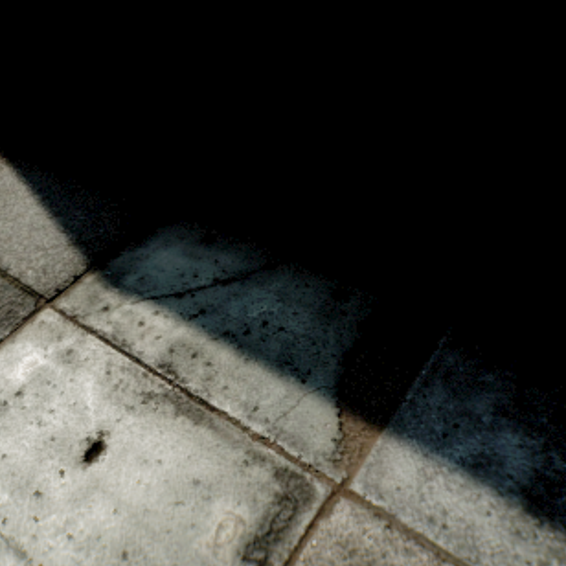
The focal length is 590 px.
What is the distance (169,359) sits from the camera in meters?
3.28

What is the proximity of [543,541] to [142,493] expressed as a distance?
163cm

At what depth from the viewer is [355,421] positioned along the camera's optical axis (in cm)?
295

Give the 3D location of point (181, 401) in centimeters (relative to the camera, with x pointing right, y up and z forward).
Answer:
(-54, -59, 309)

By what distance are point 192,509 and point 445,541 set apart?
3.39 feet

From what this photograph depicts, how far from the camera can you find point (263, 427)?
296 centimetres

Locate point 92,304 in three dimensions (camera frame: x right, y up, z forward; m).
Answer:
(-1.21, -0.12, 3.63)

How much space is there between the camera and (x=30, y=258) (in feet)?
13.1

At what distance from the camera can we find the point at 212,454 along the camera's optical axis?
9.42ft

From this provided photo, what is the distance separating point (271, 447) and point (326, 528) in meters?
0.42

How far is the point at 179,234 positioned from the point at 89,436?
61.2 inches

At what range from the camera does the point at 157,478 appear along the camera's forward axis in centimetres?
281

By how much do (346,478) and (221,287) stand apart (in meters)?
1.36

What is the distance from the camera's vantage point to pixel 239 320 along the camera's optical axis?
3.44 meters

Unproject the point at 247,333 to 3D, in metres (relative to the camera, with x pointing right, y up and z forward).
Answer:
(-0.22, -0.26, 3.37)

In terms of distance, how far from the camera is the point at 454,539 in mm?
2568

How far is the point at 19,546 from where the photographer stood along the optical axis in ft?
8.60
